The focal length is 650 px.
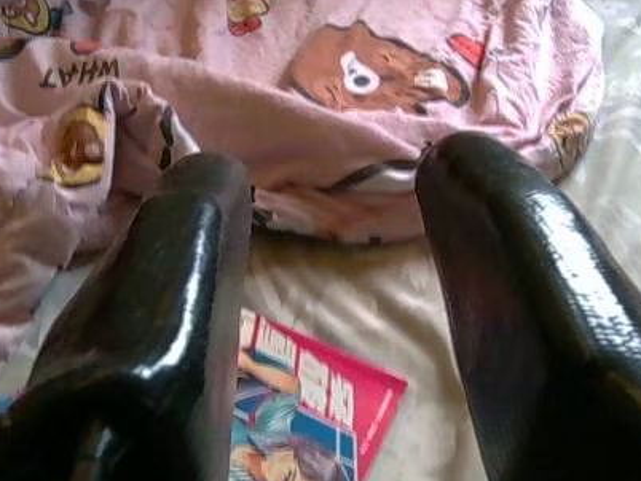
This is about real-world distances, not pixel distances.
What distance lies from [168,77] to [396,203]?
20.5cm

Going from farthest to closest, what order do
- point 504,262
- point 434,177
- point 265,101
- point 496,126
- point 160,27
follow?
point 160,27 > point 496,126 > point 265,101 > point 434,177 > point 504,262

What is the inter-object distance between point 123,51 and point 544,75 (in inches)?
16.83

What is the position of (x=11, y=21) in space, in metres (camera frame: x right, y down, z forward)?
(-0.335, -0.238, 0.691)

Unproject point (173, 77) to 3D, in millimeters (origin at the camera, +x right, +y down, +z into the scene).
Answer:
(-117, -129, 506)

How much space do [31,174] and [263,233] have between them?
0.173m

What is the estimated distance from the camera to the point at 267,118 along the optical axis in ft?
1.613

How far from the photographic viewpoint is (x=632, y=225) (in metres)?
0.548

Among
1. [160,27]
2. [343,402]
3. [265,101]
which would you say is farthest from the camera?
[160,27]

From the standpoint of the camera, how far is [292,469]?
0.367m

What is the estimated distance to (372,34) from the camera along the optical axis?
731 mm

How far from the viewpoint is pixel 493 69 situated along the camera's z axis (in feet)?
2.212

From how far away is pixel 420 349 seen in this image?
44.1 cm

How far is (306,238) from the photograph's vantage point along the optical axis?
20.17 inches

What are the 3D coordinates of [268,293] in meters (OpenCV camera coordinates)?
(-0.038, 0.039, 0.471)

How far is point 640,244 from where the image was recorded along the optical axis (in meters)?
0.530

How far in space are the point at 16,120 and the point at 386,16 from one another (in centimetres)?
44.5

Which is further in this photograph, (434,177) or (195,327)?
(434,177)

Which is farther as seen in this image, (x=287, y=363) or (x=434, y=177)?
(x=287, y=363)

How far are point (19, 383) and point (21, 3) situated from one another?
488mm

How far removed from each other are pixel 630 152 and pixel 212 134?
0.408 metres

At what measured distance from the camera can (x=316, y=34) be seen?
0.709 m

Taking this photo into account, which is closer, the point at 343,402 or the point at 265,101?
the point at 343,402
